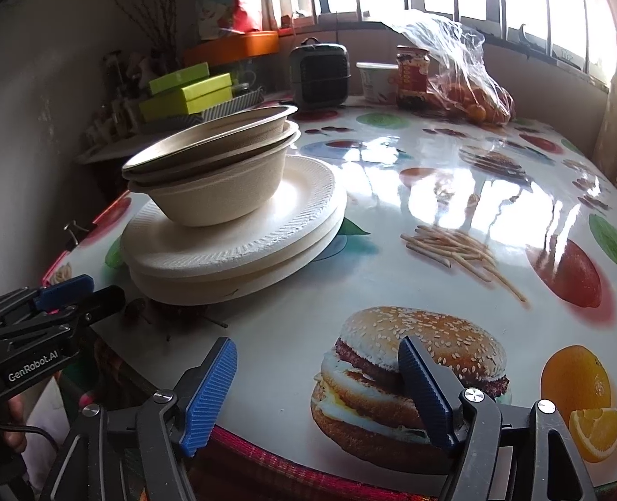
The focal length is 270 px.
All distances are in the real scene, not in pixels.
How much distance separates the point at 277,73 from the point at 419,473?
0.973 metres

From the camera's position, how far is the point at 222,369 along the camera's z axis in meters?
0.098

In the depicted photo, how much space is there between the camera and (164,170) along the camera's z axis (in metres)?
0.127

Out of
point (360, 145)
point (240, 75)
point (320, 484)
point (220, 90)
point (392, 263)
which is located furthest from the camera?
point (240, 75)

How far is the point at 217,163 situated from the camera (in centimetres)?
13.1

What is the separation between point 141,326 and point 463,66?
654 millimetres

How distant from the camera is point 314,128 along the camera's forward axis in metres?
0.379

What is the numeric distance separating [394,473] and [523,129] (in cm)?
64.5

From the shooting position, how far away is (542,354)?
99mm

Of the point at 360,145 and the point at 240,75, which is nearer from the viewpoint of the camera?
the point at 360,145

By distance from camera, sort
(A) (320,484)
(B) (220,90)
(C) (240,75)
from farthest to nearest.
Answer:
1. (C) (240,75)
2. (B) (220,90)
3. (A) (320,484)

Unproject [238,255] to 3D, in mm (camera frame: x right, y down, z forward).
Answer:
(-35, 2, 133)

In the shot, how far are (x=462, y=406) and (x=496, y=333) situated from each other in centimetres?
7.5

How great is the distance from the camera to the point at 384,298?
14.3 centimetres

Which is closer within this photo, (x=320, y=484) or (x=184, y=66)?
(x=320, y=484)

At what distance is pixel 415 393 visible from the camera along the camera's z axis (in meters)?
0.086

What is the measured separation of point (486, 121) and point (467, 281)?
452 mm

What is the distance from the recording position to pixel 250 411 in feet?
0.345

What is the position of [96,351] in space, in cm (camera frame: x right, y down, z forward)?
(-15.0, 6.7, 13.8)

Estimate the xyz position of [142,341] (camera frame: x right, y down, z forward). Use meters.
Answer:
(-0.103, 0.054, 0.138)

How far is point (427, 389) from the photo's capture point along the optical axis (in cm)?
7.6

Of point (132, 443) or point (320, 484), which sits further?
point (320, 484)

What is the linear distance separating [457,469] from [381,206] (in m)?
0.191
